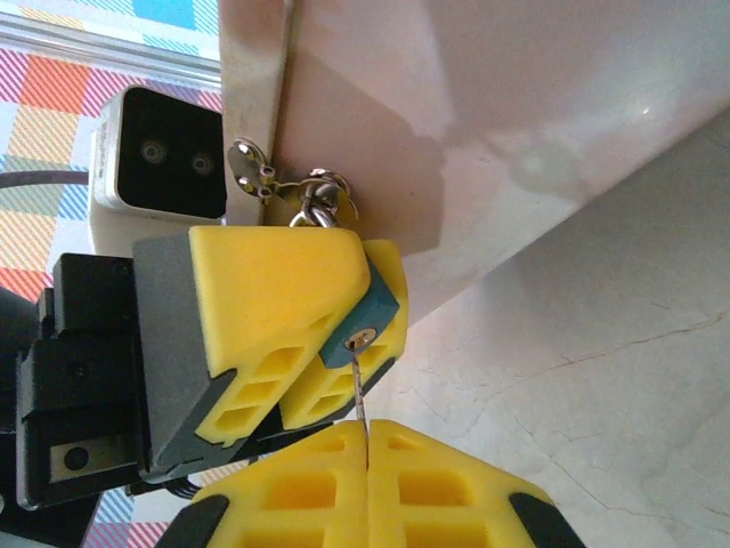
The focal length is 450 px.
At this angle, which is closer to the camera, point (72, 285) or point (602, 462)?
point (72, 285)

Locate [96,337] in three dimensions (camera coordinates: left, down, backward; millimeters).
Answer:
(75, 18, -127)

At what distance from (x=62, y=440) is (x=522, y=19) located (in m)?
0.14

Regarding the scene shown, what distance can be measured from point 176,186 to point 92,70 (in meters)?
0.77

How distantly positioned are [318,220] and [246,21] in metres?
0.05

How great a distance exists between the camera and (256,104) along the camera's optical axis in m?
0.10

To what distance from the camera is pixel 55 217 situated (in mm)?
687

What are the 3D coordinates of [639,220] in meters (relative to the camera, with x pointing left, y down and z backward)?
(-0.096, -0.019, -0.152)

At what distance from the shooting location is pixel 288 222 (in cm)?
13.0

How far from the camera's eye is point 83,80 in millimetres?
736

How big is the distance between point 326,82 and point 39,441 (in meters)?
0.12

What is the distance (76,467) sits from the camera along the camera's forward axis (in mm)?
118

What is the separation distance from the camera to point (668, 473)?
13.1 centimetres

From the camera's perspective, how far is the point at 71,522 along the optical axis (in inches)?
7.81

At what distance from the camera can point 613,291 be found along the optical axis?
0.524ft

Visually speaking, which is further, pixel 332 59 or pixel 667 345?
pixel 667 345

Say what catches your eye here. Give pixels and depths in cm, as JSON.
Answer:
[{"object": "smooth pink flower tin", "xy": [513, 114], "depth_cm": 8.5}, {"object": "small blue-grey metal padlock", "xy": [374, 307], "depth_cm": 9.7}, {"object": "shiny clasp", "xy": [314, 200], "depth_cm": 11.5}]

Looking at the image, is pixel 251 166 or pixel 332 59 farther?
pixel 251 166
